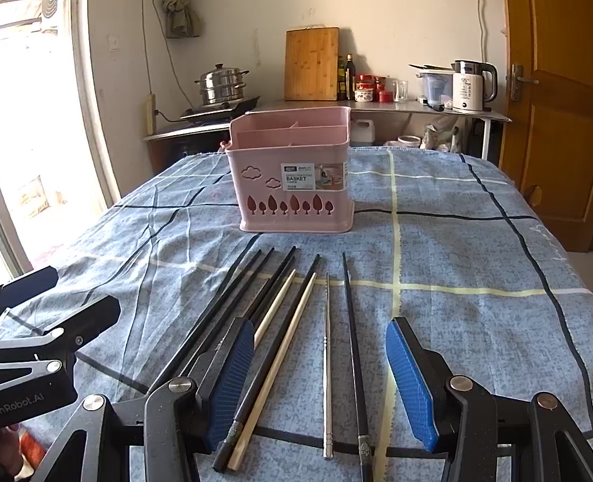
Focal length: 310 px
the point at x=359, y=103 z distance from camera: 5 feet
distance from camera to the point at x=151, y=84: 5 feet
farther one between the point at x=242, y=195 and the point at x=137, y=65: the point at x=137, y=65
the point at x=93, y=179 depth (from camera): 4 feet
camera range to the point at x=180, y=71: 5 feet
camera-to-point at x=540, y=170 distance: 4 feet
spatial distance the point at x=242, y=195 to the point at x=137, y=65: 5 feet
